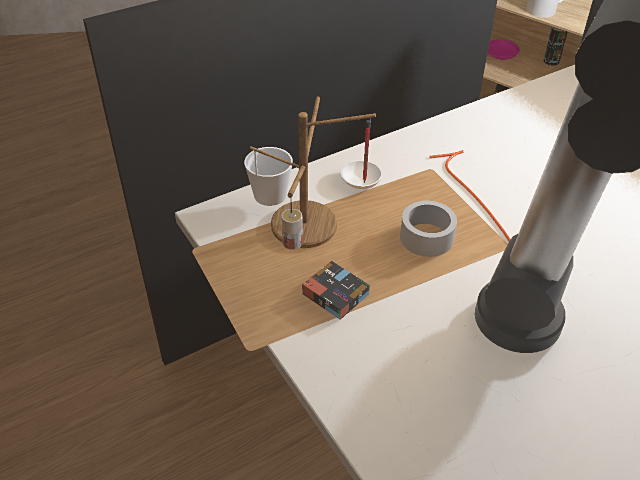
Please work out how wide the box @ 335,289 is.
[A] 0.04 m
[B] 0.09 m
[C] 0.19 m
[B]

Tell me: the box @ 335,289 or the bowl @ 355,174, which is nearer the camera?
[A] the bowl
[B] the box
[B]

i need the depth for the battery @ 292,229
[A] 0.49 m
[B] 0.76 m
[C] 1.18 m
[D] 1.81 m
[C]

